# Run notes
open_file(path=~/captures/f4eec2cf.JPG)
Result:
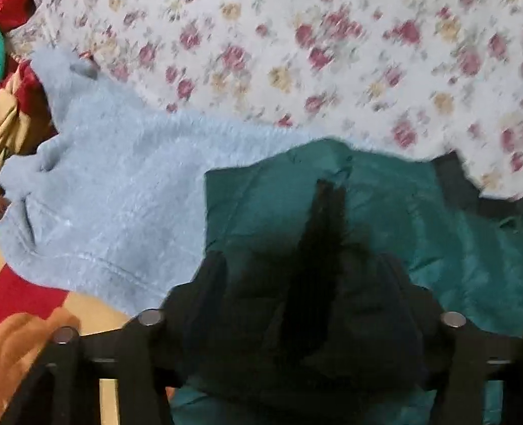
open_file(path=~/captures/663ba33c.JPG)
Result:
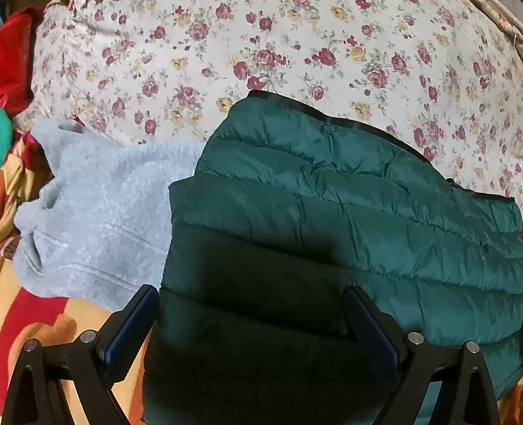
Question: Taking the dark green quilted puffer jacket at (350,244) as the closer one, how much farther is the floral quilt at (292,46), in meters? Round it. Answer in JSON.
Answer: {"estimate_m": 0.12}

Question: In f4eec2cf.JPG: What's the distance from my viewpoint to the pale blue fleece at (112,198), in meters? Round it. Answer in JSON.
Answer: {"estimate_m": 0.24}

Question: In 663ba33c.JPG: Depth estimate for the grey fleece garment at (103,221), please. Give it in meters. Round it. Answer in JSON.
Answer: {"estimate_m": 0.18}

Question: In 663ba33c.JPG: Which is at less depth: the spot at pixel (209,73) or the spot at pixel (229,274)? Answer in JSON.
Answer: {"estimate": "spot at pixel (229,274)"}

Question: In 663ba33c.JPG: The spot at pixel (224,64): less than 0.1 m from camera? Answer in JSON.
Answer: {"estimate": false}

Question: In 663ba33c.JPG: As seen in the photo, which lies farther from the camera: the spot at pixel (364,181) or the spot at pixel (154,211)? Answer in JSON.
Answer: {"estimate": "spot at pixel (154,211)"}

